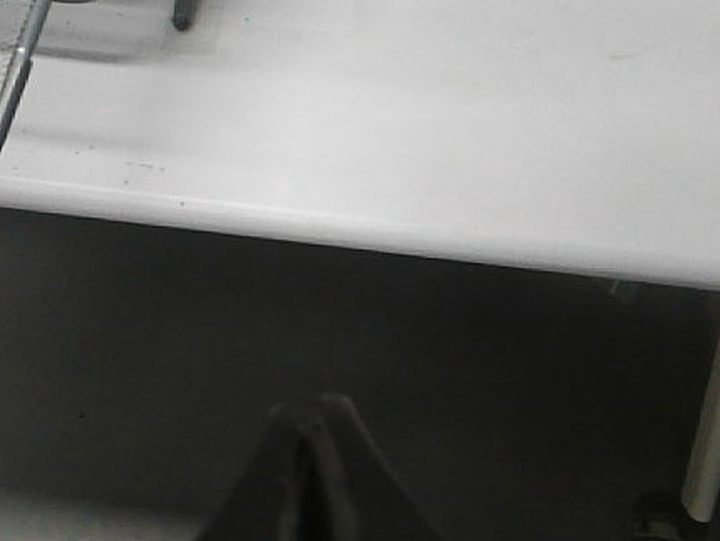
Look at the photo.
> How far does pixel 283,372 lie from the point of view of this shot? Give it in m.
1.162
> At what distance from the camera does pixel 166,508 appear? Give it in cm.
108.3
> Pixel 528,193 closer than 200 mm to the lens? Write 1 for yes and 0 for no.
0
